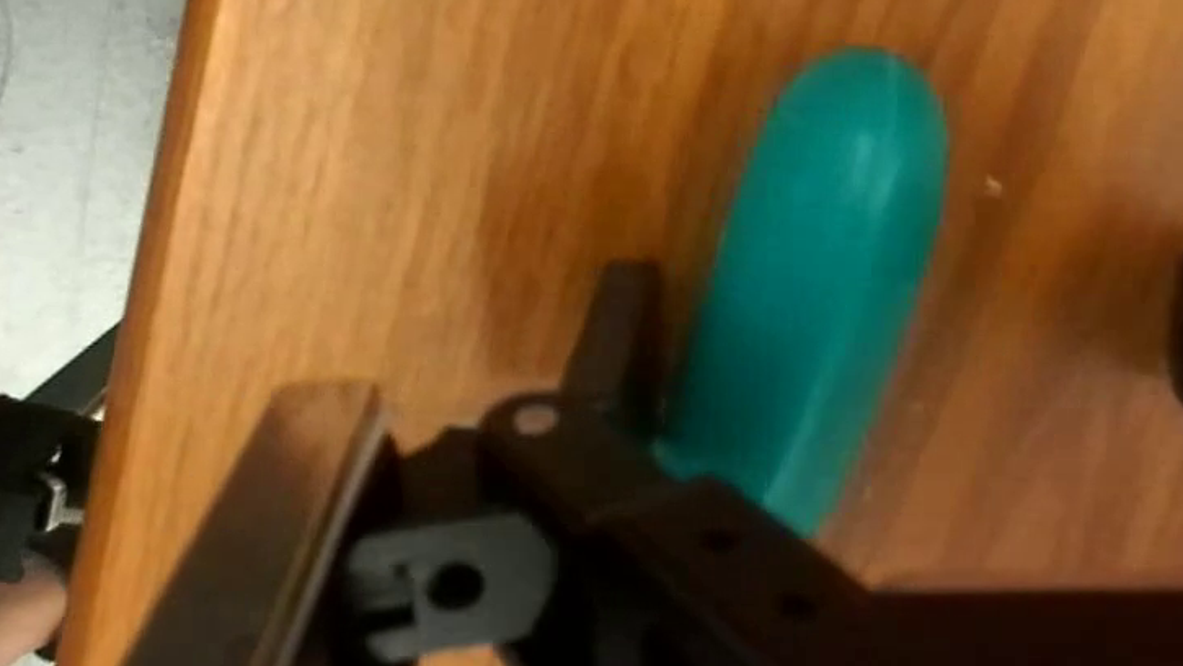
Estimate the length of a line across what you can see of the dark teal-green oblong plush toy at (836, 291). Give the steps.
Physical size ≈ 2.6 cm
Endpoints: (715, 251), (911, 316)
Size in pixels = √((911 − 715)² + (316 − 251)²) = 206 px
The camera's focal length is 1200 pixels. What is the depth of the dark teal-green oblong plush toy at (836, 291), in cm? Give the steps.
Depth = focal length × physical size ÷ size in pixels = 1200 × 2.6 ÷ 206 = 15.1 cm
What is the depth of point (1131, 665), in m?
0.088
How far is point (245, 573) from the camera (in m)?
0.094
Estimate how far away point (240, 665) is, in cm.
8.5
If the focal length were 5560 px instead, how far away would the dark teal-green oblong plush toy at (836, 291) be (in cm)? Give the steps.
Depth = focal length × physical size ÷ size in pixels = 5560 × 2.6 ÷ 206 = 70.2 cm
